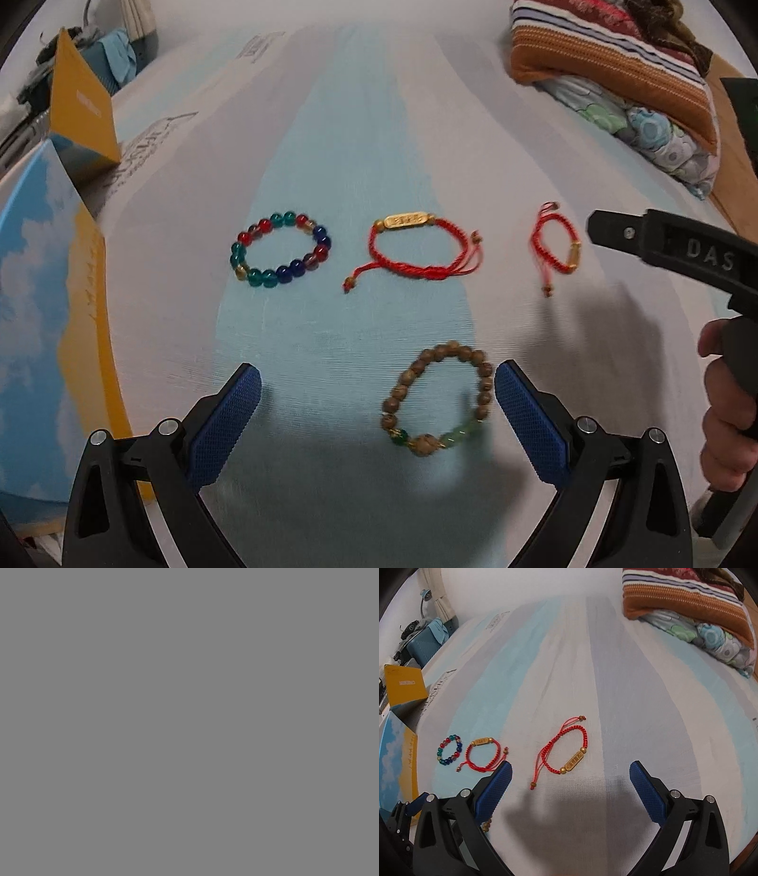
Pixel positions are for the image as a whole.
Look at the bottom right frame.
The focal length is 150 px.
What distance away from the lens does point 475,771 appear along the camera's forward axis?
0.171 metres

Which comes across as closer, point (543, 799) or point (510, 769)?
point (510, 769)

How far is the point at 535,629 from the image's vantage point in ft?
1.509

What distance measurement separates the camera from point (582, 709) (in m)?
0.222

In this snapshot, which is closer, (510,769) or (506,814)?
(510,769)

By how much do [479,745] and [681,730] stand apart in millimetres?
324

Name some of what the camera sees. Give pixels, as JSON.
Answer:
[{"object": "lamp", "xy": [425, 595]}, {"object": "glass bead bracelet", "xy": [449, 750]}]

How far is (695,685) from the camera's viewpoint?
24.7 cm

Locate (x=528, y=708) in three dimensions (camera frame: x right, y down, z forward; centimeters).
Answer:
(-7.1, -2.3, 23.2)

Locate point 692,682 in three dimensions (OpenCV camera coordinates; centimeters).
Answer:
(29.2, -9.8, 25.6)

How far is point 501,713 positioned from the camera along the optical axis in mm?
232

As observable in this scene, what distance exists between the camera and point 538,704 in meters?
0.236

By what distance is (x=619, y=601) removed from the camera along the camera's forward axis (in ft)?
2.025

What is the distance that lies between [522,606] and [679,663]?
36.84 inches

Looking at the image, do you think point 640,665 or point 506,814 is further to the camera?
point 640,665

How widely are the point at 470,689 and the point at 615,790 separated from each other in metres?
0.363

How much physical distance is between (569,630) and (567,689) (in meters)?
0.309

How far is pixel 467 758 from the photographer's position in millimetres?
178
